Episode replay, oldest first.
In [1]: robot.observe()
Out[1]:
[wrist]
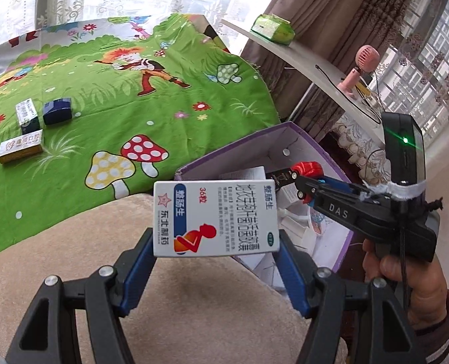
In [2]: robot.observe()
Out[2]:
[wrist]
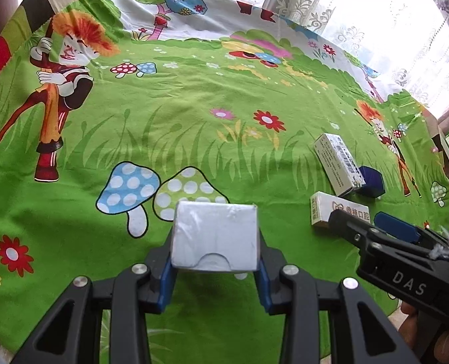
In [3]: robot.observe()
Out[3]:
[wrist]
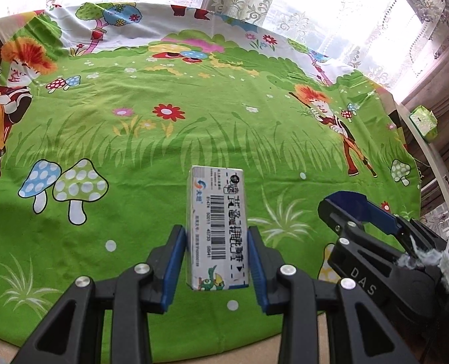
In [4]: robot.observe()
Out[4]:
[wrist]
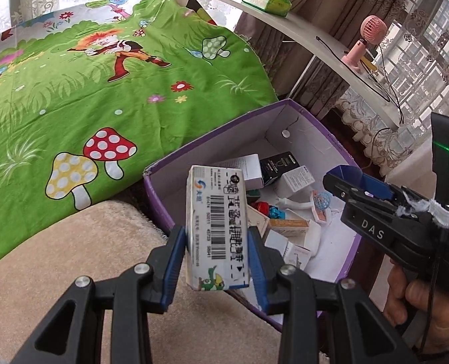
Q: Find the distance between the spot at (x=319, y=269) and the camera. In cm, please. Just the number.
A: 26.9
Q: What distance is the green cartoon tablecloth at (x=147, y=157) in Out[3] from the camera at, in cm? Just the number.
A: 19.5
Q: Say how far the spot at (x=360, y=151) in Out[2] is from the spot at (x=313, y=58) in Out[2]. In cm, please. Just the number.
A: 29.5
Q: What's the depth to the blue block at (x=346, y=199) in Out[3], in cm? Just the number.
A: 16.4
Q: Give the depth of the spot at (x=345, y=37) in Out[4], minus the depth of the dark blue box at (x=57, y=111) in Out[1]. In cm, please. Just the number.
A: 69.8
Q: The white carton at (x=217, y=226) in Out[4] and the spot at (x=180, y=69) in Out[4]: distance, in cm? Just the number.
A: 30.1
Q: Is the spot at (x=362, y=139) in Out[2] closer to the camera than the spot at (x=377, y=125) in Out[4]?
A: yes
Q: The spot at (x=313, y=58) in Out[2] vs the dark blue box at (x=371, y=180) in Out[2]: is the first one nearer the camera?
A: no
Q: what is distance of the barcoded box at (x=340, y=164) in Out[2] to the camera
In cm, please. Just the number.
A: 19.5
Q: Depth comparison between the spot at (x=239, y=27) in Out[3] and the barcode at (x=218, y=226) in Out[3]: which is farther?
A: spot at (x=239, y=27) in Out[3]
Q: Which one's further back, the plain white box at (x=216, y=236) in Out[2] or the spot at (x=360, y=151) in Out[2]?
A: spot at (x=360, y=151) in Out[2]
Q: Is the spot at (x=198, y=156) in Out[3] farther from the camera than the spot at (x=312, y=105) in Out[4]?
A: no
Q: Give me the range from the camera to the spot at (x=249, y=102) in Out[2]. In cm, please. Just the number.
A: 23.9
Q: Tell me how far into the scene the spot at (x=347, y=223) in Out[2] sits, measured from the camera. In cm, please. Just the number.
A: 12.9
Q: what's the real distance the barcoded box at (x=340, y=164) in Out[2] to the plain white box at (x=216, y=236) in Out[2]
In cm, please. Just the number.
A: 17.0
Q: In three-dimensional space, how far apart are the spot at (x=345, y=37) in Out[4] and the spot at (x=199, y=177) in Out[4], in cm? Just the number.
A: 147.1
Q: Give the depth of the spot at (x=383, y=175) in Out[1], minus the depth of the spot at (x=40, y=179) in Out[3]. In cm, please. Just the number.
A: 115.7
